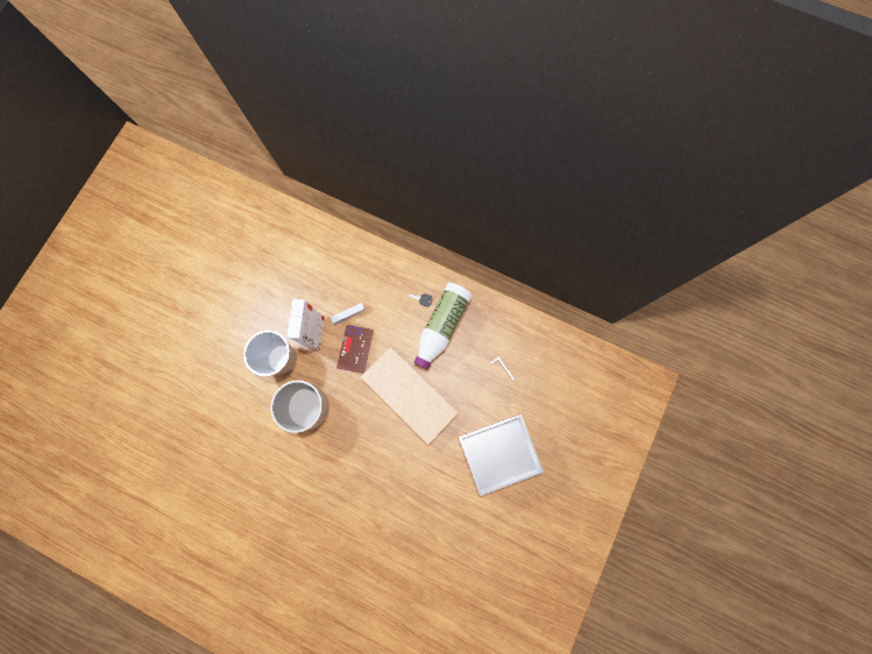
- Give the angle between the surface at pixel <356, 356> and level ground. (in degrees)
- approximately 0 deg
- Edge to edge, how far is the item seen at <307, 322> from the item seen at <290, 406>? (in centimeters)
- approximately 6 centimetres
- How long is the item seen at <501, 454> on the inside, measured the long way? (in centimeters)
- approximately 11 centimetres
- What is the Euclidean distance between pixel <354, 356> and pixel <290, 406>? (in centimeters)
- approximately 15 centimetres
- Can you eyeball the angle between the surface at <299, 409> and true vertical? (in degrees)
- approximately 90 deg
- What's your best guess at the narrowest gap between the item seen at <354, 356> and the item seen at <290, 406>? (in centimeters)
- approximately 5 centimetres
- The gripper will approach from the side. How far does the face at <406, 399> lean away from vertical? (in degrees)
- approximately 90 deg
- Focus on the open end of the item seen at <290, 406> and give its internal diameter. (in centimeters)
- approximately 8 centimetres
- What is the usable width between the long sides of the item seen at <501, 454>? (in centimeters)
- approximately 10 centimetres
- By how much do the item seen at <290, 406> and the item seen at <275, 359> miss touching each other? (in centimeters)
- approximately 2 centimetres
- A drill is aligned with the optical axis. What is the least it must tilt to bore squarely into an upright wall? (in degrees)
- approximately 79 deg
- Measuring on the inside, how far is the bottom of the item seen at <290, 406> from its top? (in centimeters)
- approximately 7 centimetres
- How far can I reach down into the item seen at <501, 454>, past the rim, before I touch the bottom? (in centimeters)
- approximately 4 centimetres
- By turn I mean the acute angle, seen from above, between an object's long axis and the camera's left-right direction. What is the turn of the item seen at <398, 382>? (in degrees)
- approximately 44 deg
